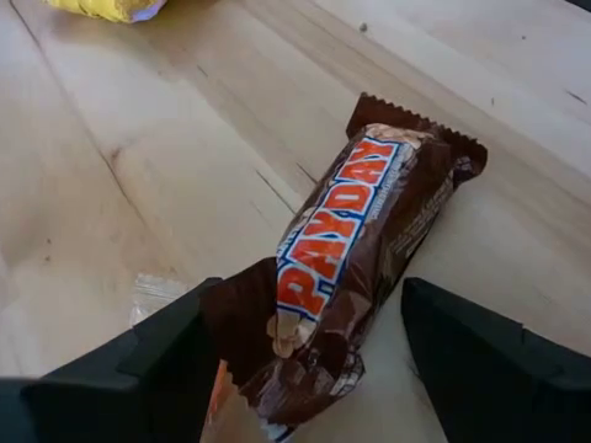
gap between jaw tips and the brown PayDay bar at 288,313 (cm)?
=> 2.3
